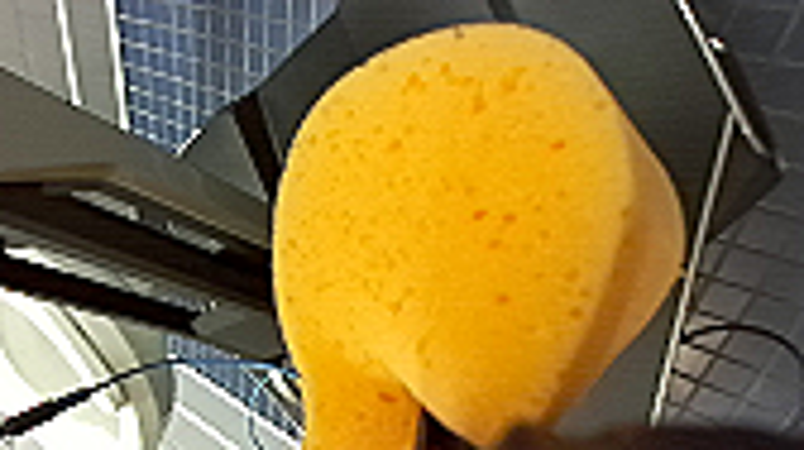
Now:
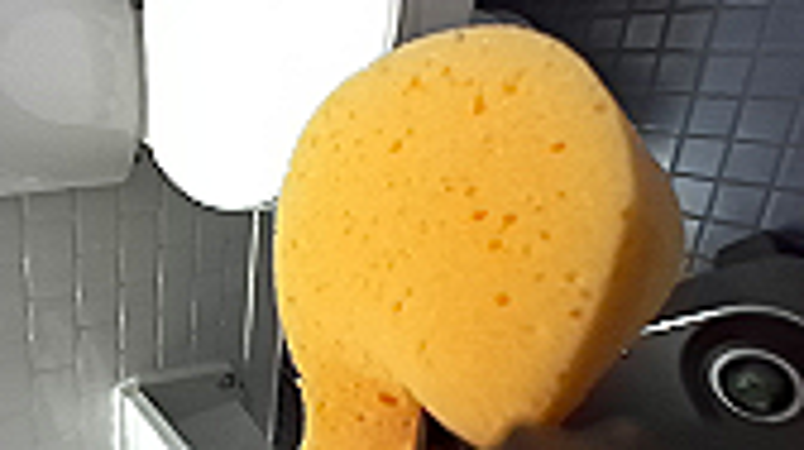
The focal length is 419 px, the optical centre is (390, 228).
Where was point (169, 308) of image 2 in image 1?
out of view
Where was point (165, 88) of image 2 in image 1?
out of view
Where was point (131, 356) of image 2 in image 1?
out of view
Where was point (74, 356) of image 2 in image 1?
out of view
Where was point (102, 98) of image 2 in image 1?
out of view
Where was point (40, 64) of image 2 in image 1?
out of view
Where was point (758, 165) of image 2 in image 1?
out of view
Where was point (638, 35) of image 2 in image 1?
out of view
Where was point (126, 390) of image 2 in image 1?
out of view
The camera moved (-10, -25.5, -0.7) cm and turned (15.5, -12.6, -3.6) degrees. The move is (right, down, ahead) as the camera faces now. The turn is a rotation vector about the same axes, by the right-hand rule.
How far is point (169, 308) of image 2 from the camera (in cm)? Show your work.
Match in image 1: out of view, so can't triangulate
Depth by eye ≈ 99.5 cm
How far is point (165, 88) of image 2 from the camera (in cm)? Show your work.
Match in image 1: out of view, so can't triangulate
Depth by eye ≈ 56.1 cm
